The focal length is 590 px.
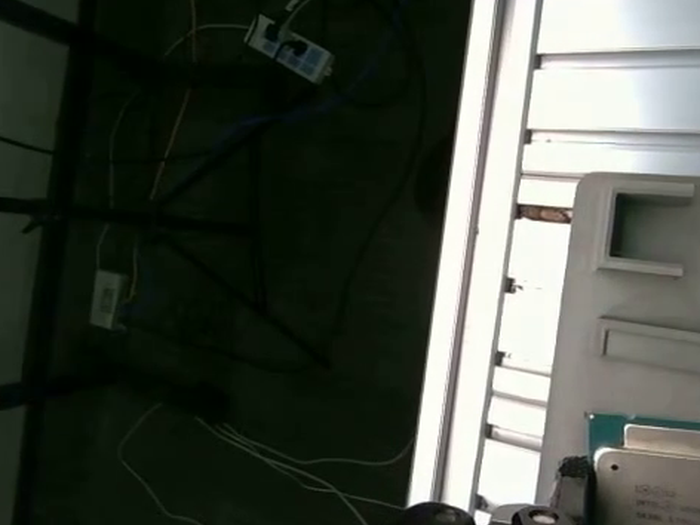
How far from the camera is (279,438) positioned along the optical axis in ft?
3.290

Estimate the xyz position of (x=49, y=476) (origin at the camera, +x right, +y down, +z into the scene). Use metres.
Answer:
(-0.648, 0.464, 1.220)

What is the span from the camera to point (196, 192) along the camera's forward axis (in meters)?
1.078

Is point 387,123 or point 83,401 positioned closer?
point 387,123

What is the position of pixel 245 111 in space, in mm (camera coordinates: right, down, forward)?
(-191, -275, 1059)

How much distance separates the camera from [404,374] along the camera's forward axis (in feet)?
3.072

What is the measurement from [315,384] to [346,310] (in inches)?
5.44

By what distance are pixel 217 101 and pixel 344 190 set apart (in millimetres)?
320

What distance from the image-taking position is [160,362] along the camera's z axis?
109.6cm

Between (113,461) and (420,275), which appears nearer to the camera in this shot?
(420,275)

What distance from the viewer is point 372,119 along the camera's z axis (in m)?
0.970

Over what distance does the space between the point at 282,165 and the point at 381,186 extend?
0.183 metres

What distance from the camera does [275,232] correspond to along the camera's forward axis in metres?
1.012

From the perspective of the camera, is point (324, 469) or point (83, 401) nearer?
point (324, 469)

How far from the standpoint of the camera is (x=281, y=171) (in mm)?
1017

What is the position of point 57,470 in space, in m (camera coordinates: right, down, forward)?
(-0.630, 0.449, 1.216)

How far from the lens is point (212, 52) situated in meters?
1.091

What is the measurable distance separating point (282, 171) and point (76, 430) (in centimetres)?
72.2

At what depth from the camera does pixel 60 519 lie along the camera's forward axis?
120.4cm

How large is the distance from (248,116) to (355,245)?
319 millimetres

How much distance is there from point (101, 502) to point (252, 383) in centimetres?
46.7
